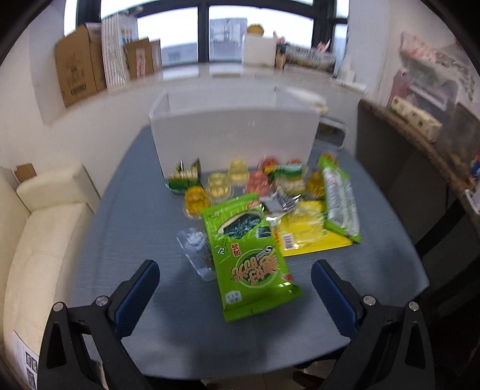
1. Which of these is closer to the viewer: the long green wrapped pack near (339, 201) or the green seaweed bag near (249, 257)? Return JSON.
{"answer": "green seaweed bag"}
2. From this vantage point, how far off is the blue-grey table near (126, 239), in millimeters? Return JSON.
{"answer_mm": 226}
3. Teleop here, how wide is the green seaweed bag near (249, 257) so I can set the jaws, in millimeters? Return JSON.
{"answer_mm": 68}
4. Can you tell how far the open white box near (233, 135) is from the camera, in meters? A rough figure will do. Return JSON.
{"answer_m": 0.28}
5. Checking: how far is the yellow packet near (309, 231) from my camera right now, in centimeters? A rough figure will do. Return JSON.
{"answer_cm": 23}
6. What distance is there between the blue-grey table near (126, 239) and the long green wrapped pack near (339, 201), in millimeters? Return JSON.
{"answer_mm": 310}
